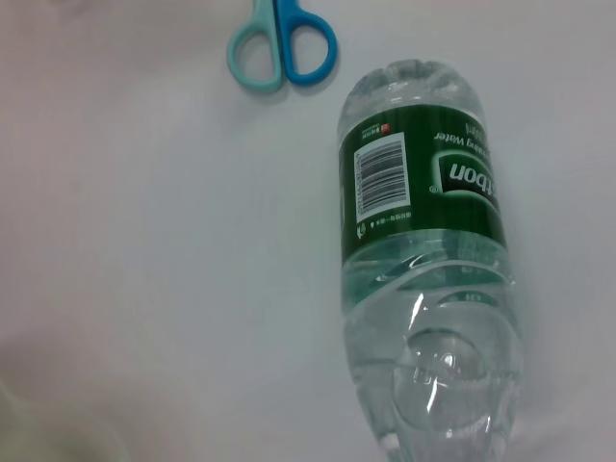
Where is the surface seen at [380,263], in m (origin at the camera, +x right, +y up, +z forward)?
(0.027, -0.010, 0.202)

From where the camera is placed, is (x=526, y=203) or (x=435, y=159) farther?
(x=526, y=203)

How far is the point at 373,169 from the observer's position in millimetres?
215

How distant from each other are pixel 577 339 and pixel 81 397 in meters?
0.24

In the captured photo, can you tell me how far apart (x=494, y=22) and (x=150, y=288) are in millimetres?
208

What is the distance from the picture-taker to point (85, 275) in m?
0.30

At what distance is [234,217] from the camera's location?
0.29 meters

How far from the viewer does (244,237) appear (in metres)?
0.29

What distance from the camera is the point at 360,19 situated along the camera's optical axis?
0.29 meters

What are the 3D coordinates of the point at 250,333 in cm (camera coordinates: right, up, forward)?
(-2.4, -4.8, 28.3)

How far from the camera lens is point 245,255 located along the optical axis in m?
0.29

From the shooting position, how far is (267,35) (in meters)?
0.29

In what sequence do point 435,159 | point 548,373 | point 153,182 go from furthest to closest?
point 153,182 > point 548,373 > point 435,159

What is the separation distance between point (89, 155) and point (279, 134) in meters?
0.10

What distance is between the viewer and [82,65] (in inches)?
12.09

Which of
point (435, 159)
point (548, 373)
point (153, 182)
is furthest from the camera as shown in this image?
point (153, 182)

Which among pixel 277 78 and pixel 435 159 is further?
pixel 277 78

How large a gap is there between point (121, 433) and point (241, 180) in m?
0.14

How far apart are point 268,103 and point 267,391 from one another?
140 millimetres

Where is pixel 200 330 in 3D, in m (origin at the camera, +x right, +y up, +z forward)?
(-0.049, -0.048, 0.287)

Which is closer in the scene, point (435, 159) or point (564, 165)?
point (435, 159)

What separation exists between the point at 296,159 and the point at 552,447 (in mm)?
173

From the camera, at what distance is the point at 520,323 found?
0.869ft
